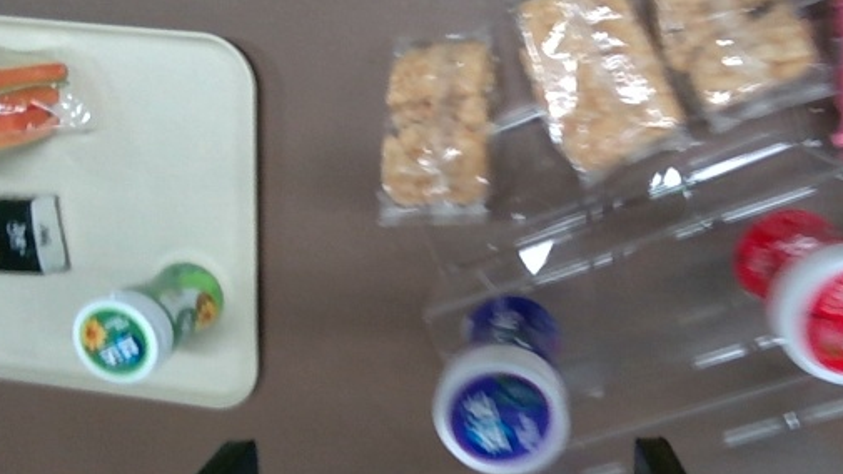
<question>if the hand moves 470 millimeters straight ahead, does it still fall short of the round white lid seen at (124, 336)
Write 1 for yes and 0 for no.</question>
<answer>0</answer>
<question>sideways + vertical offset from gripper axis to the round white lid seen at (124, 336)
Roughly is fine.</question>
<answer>22 centimeters to the left, then 5 centimeters down</answer>
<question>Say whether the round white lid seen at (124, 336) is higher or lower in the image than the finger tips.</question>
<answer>higher</answer>
